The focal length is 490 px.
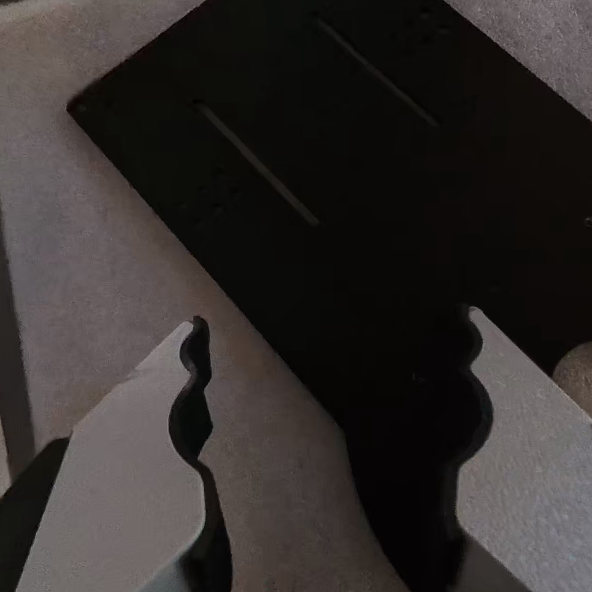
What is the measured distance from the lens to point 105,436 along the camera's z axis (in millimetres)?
91

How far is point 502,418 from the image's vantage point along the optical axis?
0.09 metres

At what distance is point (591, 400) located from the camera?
0.14m

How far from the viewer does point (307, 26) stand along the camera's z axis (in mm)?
198

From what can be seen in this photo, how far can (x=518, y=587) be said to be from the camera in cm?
5.8

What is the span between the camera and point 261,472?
0.14 meters

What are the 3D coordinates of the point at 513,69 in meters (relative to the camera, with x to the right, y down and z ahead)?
(0.078, -0.078, 0.180)

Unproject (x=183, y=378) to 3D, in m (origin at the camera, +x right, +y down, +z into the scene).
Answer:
(-0.023, 0.018, 0.105)

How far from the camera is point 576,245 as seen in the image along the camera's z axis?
6.06 inches

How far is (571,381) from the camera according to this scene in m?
0.14

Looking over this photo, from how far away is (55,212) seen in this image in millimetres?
187

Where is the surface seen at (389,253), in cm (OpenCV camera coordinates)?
(3.1, -1.2, 16.1)
